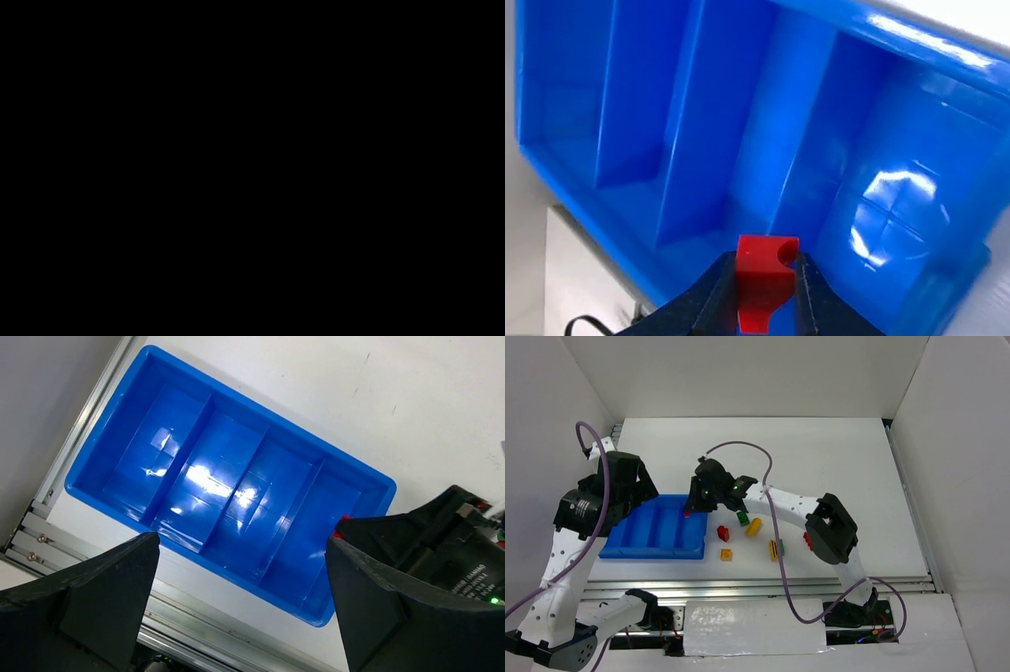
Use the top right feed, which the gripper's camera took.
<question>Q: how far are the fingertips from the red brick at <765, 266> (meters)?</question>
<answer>around 0.013m</answer>
